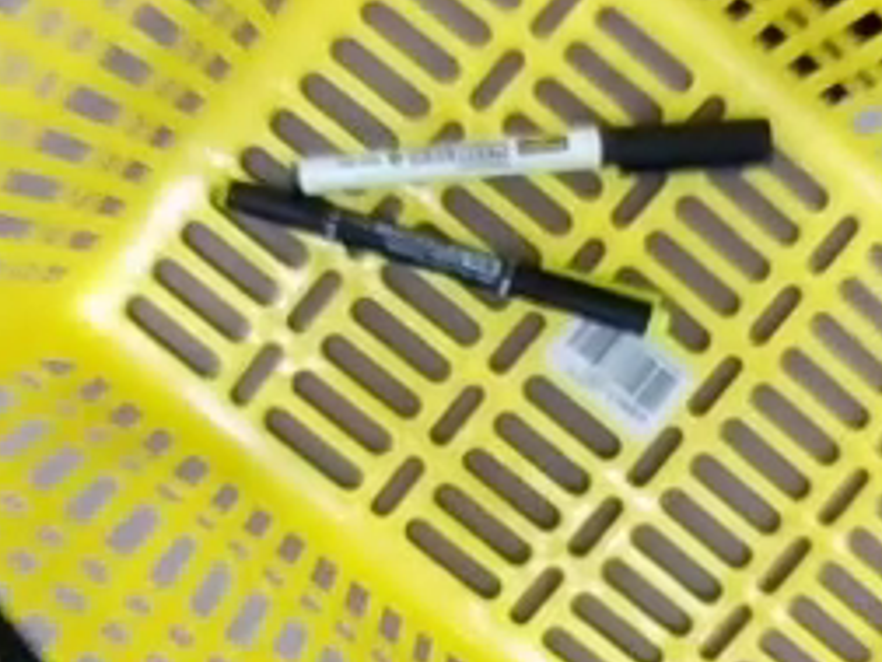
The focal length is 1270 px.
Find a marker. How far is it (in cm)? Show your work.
Position in the image: (250, 201)
Edge pixels: (222, 190), (647, 319)
Span in the image = sqrt((647 - 222)^2 + (319 - 190)^2) = 444 px
Actual span: about 12.7 cm
Distance = focal length * actual span / span in the image = 1270 * 12.7 / 444 = 36.3 cm
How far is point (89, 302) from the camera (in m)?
0.36
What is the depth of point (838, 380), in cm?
37.4
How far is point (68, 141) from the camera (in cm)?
27.9
